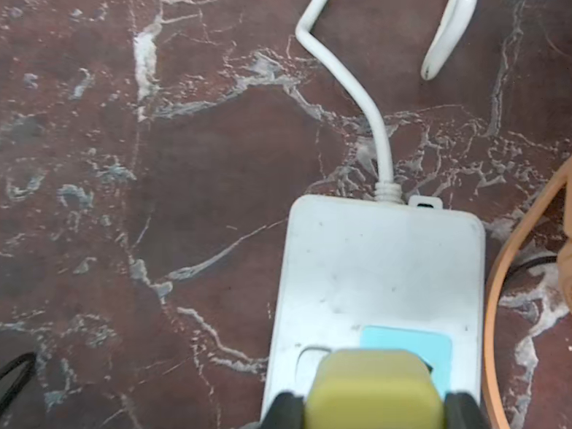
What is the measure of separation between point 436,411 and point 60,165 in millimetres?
218

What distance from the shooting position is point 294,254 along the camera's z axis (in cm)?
19.7

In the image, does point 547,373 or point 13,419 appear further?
point 13,419

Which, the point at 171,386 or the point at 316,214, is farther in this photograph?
the point at 171,386

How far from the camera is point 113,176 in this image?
0.811ft

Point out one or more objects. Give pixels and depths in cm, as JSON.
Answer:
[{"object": "yellow-green plug", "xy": [370, 427], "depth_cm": 8.5}]

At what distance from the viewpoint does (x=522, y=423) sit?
0.665ft

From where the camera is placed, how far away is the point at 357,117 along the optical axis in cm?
23.3

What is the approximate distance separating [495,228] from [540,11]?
11.0cm

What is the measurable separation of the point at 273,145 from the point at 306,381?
0.100 m

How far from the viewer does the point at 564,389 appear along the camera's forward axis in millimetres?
201

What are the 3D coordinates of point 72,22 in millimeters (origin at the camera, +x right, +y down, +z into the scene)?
(-106, -93, 264)

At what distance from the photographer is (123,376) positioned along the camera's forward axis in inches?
9.15

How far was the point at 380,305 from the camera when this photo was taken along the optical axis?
189 mm

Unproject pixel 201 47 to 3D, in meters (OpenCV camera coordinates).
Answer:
(-0.041, -0.080, 0.251)

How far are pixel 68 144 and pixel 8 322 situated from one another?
76 mm

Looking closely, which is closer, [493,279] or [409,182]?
[493,279]

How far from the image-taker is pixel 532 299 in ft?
0.683
